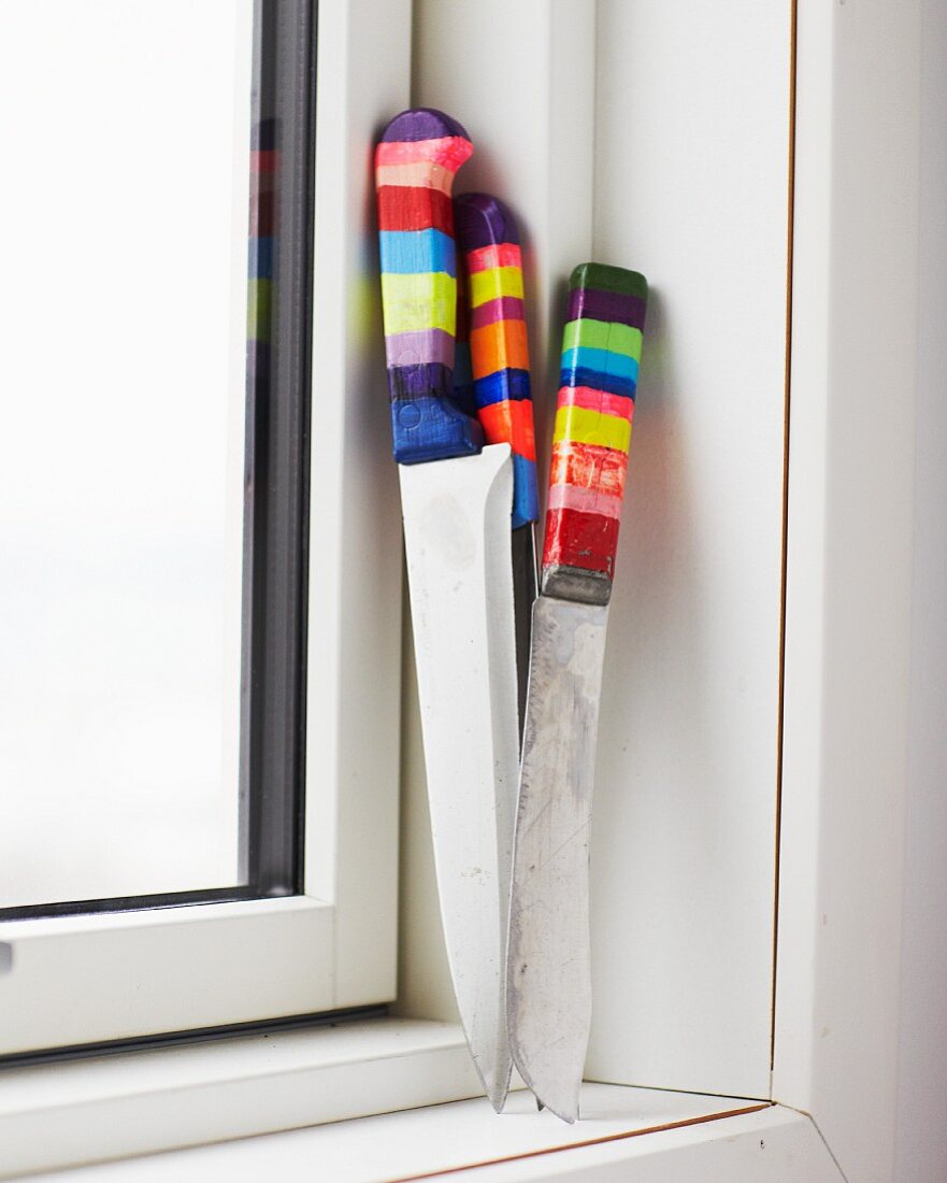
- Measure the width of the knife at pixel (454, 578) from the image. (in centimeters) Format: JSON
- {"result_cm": 3.2}
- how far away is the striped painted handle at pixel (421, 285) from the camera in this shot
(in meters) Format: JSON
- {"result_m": 0.597}
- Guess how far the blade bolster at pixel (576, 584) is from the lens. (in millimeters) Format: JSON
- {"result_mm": 580}
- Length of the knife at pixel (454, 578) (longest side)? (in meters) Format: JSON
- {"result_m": 0.318}
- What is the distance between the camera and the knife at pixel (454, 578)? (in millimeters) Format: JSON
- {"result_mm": 583}
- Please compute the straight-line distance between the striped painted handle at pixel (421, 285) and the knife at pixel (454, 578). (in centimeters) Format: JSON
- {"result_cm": 9.7}
